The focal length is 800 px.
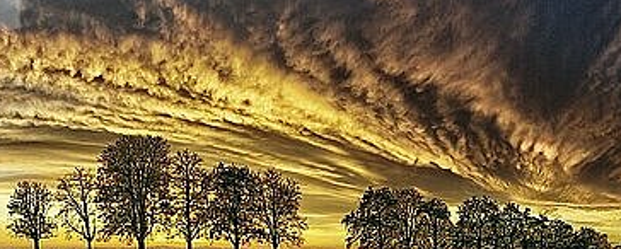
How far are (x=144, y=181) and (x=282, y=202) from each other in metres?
16.2

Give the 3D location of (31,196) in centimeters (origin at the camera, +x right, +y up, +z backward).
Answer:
(-2328, -608, -6564)

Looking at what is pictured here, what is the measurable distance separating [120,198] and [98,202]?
2.03 metres

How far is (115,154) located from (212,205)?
9.79m

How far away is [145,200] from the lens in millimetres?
60737

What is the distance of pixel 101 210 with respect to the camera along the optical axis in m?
61.2

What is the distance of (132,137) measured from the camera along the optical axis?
60.2 m

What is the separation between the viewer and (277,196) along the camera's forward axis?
7264 cm

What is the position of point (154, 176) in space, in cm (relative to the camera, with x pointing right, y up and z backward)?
(-1196, -400, -6058)

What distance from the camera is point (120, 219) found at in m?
60.1

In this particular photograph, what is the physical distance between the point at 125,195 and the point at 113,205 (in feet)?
4.33

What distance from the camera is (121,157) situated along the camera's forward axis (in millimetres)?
60159

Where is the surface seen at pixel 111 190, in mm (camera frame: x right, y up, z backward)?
(-15146, -5023, -60170)

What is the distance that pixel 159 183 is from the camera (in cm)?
6107

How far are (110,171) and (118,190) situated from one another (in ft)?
5.24

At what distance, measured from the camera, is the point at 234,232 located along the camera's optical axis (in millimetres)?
67027

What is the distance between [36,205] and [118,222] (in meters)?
9.82

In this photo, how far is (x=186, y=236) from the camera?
6327cm
